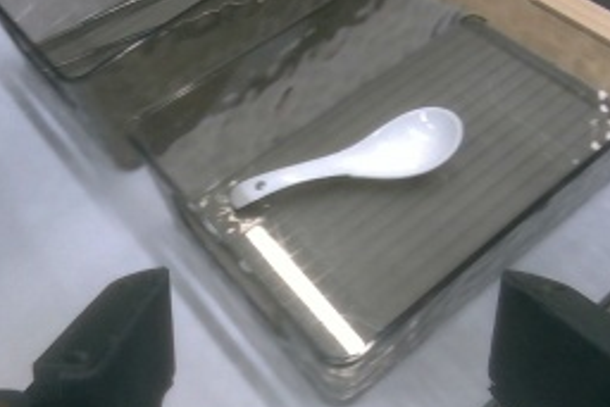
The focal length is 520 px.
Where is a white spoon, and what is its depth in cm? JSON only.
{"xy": [406, 148], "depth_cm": 29.3}
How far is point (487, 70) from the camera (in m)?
0.336
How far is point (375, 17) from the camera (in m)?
0.315
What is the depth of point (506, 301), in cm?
9.2
